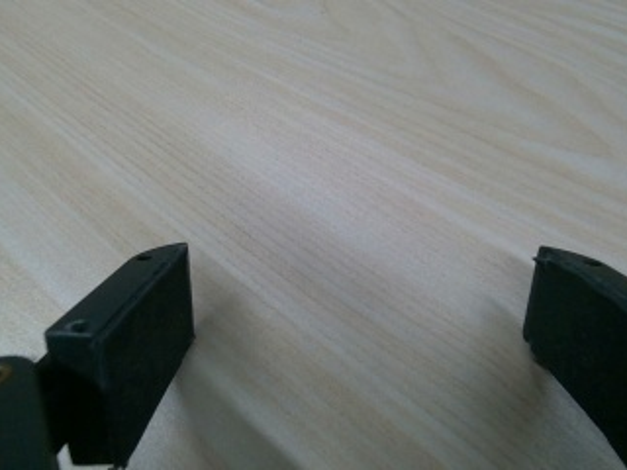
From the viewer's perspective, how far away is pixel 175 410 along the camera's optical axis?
93 millimetres

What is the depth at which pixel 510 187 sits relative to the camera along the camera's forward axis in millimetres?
121

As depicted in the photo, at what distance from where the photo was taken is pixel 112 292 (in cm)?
6.7

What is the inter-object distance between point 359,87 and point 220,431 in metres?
0.11

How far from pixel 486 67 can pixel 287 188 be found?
8.4 centimetres

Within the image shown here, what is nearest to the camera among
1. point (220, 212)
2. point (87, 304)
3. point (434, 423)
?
point (87, 304)

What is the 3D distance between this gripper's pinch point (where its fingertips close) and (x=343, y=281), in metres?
0.007

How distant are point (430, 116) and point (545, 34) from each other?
0.06 m

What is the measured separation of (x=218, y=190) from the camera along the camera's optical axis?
0.12 m

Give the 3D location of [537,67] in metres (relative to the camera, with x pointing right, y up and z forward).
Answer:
(0.078, 0.058, 0.146)

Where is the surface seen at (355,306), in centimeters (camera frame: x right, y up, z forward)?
(1.0, -1.7, 10.4)

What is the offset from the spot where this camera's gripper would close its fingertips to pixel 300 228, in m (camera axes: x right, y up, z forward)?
(-0.013, 0.008, 0.003)

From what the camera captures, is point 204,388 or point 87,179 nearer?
point 204,388

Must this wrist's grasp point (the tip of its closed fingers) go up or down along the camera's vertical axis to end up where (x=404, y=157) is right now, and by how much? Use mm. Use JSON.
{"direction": "up", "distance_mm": 30}

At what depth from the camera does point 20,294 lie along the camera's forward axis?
10.7cm

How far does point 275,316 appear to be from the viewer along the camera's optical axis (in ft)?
0.34

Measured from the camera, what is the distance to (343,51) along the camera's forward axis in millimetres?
151

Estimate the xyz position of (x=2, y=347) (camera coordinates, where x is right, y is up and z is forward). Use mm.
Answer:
(-73, -27, 100)

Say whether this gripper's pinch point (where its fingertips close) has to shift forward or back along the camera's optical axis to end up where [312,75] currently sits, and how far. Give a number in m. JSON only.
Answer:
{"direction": "forward", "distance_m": 0.033}

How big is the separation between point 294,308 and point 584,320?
0.198 feet

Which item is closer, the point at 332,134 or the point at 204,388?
the point at 204,388

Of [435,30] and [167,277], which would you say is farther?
[435,30]

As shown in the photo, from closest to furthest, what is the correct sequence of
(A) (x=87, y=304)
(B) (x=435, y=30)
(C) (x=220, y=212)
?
1. (A) (x=87, y=304)
2. (C) (x=220, y=212)
3. (B) (x=435, y=30)

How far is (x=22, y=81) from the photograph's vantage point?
14.5 cm

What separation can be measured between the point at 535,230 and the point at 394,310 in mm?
46

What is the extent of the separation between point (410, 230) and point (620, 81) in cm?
9.7

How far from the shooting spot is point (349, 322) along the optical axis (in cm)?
10.2
